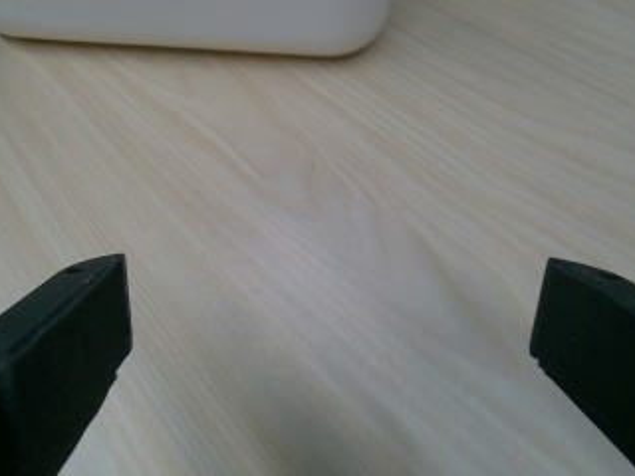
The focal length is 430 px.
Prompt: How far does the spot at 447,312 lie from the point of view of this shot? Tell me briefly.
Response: Along the camera's viewing axis, the spot at 447,312 is 6.5 in out.

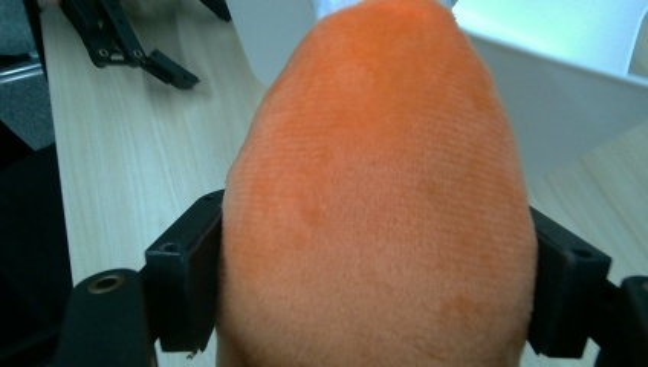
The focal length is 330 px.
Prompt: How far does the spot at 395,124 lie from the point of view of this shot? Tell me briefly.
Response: Along the camera's viewing axis, the spot at 395,124 is 2.6 in out.

